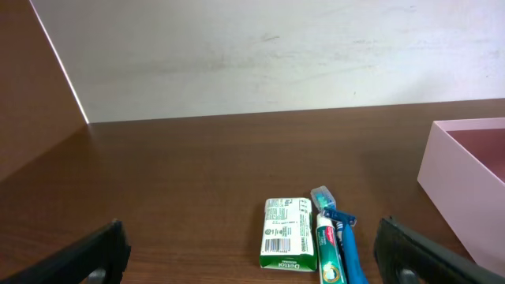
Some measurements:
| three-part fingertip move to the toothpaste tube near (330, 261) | right by 8cm; down by 14cm; forward by 10cm |
